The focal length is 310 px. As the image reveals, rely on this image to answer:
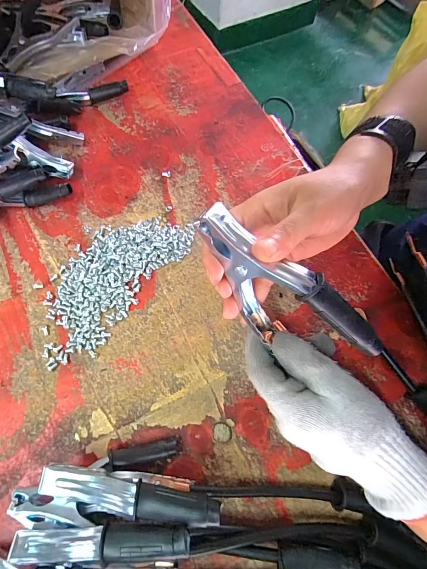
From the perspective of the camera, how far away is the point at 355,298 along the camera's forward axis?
1.249 ft

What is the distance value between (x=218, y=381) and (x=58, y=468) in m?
0.17

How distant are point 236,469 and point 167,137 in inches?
16.80

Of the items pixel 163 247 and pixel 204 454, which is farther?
pixel 163 247

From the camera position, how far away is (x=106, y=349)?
0.33 m

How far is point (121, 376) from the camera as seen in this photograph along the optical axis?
1.046 ft

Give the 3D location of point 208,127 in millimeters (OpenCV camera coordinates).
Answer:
(-12, -231, 458)

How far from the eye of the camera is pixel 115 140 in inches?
17.14

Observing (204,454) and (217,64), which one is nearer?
(204,454)

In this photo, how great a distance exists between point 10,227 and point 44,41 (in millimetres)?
303

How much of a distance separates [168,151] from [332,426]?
0.39 metres

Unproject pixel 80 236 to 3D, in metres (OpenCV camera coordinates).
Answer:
(-0.171, -0.061, 0.371)

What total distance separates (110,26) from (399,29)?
2.02m

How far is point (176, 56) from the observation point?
1.671 ft

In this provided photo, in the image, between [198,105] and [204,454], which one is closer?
[204,454]

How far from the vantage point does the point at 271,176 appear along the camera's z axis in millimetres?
433

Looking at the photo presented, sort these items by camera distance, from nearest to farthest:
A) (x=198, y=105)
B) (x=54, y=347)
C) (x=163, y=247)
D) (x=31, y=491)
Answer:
(x=31, y=491), (x=54, y=347), (x=163, y=247), (x=198, y=105)

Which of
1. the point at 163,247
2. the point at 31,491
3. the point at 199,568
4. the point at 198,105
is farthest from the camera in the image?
the point at 198,105

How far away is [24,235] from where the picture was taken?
1.198 ft

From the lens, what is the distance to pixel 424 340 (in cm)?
36.8

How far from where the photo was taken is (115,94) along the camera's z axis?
0.46 m

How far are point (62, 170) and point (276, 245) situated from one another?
328 millimetres

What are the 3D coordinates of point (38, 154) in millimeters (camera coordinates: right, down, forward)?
(-228, -168, 371)
